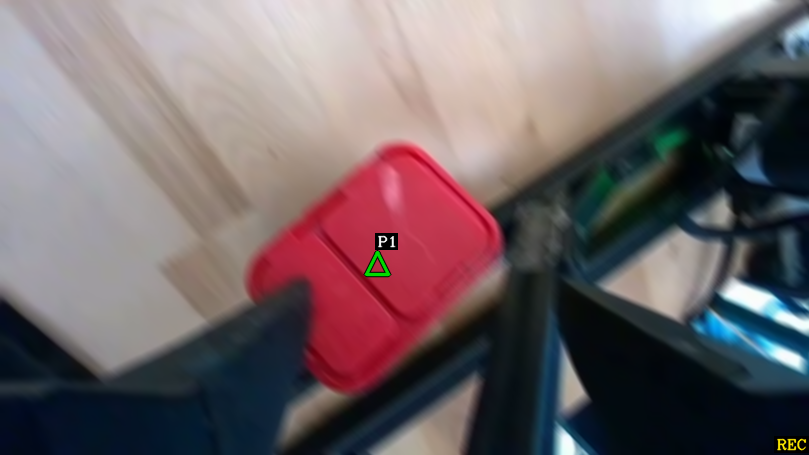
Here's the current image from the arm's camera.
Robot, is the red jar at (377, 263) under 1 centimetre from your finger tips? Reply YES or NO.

NO.

